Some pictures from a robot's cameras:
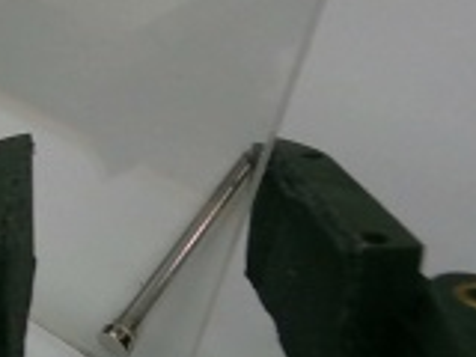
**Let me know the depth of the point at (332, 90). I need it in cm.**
19.7

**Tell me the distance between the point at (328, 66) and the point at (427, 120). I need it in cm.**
3.1

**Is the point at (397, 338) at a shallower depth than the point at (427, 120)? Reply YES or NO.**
YES

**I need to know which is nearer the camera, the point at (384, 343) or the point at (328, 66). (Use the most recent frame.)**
point at (384, 343)

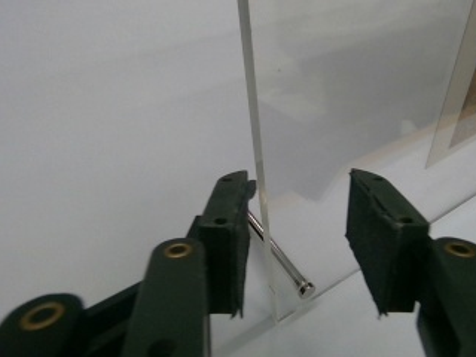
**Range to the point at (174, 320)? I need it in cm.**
5.5

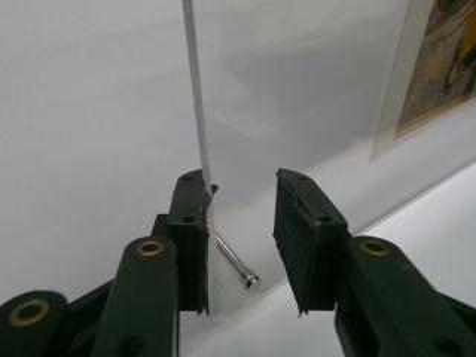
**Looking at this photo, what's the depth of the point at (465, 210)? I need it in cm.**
19.4

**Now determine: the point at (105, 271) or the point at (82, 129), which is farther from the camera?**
point at (82, 129)

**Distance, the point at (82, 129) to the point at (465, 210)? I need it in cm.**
23.4

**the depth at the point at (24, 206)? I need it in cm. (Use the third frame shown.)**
16.1

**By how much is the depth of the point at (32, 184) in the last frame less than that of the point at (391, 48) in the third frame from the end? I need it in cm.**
4.1

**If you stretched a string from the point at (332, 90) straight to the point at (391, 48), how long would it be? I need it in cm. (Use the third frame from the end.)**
2.7

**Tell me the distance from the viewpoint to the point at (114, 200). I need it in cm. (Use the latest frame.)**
17.0

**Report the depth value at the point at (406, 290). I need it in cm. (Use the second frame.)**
7.4

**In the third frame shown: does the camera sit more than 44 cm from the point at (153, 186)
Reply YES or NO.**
NO

